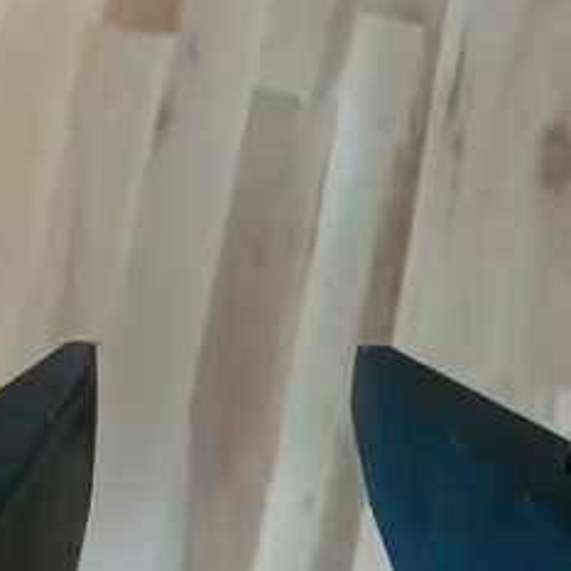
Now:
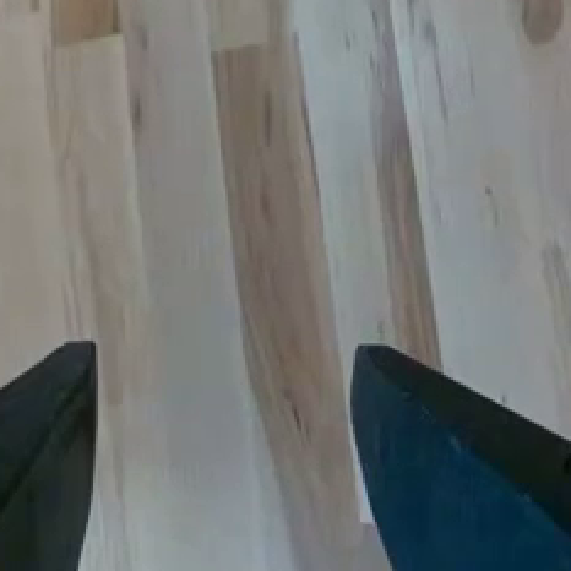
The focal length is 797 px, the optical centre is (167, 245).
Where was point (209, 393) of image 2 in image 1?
[146, 413]
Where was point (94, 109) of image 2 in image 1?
[122, 99]
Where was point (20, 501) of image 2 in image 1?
on the gripper
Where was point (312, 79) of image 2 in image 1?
[340, 149]
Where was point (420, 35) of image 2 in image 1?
[449, 145]
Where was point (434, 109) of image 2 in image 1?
[441, 217]
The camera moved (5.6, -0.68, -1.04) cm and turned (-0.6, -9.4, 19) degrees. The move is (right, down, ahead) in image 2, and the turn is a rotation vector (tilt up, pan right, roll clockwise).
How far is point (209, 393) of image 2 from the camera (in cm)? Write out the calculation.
In image 1: (146, 413)
Lens distortion: small
With the camera's turn undone = (146, 413) rotated by (0.6, 9.4, -19) degrees = (330, 383)
Disparity in x = 330 - 209 = 121 px
Pixels from centre = 330 - 167 = 163 px
Depth = (focal length * move right - pixels from centre * move ahead) / disparity = (797 * 5.6 - 163 * (-1.04)) / 121 = (4463.2 - (-169.52)) / 121 = 4632.72 / 121 = 38.3 cm
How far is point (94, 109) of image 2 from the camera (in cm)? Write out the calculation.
In image 1: (122, 99)
Lens distortion: small
With the camera's turn undone = (122, 99) rotated by (0.6, 9.4, -19) degrees = (204, 92)
Disparity in x = 204 - 94 = 110 px
Pixels from centre = 204 - 167 = 37 px
Depth = (focal length * move right - pixels from centre * move ahead) / disparity = (797 * 5.6 - 37 * (-1.04)) / 110 = (4463.2 - (-38.48)) / 110 = 4501.68 / 110 = 40.9 cm
